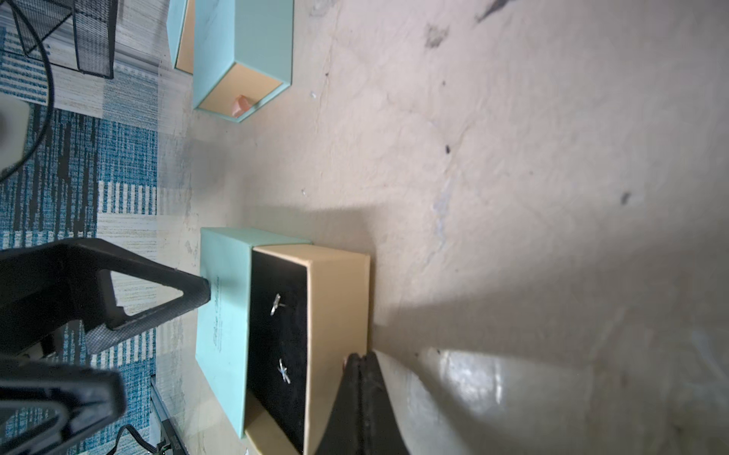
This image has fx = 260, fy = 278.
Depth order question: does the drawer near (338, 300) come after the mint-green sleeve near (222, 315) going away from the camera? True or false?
false

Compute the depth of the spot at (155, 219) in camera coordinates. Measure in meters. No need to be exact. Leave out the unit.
0.66

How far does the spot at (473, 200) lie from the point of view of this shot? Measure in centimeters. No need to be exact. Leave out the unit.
9

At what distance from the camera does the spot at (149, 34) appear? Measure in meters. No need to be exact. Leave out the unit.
0.61

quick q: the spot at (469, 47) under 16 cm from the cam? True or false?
true

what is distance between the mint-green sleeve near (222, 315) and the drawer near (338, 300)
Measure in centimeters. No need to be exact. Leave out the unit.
9

